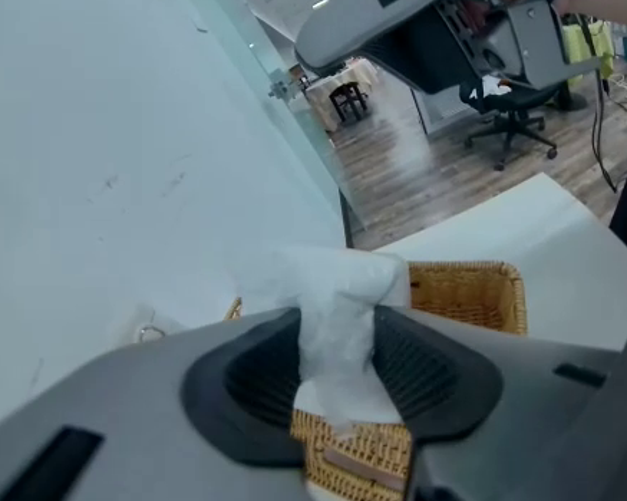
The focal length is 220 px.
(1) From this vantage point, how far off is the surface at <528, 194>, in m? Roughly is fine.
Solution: About 0.20 meters
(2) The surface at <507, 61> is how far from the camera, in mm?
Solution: About 61 millimeters
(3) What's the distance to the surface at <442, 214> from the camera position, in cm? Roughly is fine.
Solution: About 107 centimeters
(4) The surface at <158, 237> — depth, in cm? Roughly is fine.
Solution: About 32 centimeters
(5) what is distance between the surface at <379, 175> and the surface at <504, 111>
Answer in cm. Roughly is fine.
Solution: About 98 centimeters
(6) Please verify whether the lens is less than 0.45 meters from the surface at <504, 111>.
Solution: No
